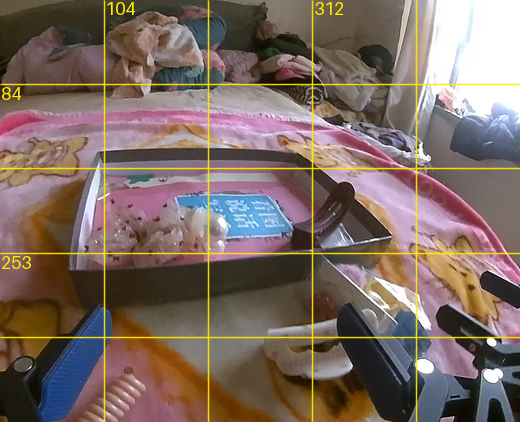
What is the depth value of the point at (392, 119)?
169 centimetres
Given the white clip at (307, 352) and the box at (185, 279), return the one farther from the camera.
The box
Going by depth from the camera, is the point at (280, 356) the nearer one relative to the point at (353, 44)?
Yes
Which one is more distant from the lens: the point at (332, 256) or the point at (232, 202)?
The point at (232, 202)
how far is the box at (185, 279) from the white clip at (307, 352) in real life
10 centimetres
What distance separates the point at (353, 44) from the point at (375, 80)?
66 centimetres
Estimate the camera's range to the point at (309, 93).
152 centimetres
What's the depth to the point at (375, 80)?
167 centimetres
